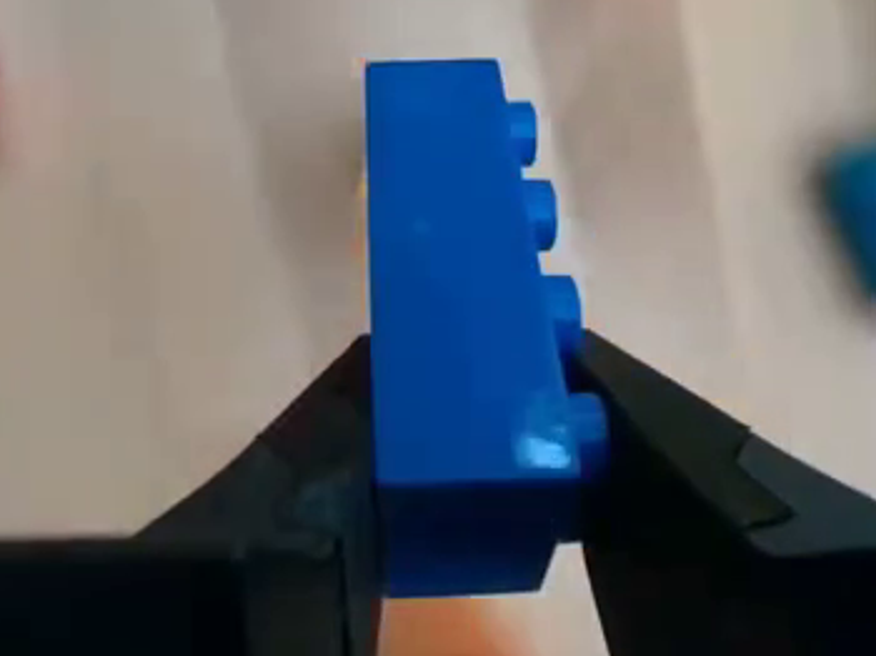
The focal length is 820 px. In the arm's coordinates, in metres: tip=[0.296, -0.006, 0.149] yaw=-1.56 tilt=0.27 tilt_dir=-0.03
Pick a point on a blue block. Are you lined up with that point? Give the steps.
Blue block: pixel (461, 309)
Spot straight below the gripper: (468, 387)
Offset right in the image ≈ -0.003 m
Offset up in the image ≈ 0.014 m
Image right, in the arm's axes = (cos(yaw), sin(yaw)) = (cos(-1.56), sin(-1.56)) = (0.011, -1.000)
Image up, in the arm's axes = (-sin(yaw), cos(yaw)) = (1.000, 0.011)
Move = offset right × image right + offset up × image up = -0.003 × (0.011, -1.000) + 0.014 × (1.000, 0.011) = (0.014, 0.003) m
New position = tip + move = (0.296, -0.006) + (0.014, 0.003) = (0.310, -0.003) m
Length of the move = √(0.014² + 0.003²) = 0.014 m
Lined up (within 0.02 m)? 0.014 < 0.02, so yes
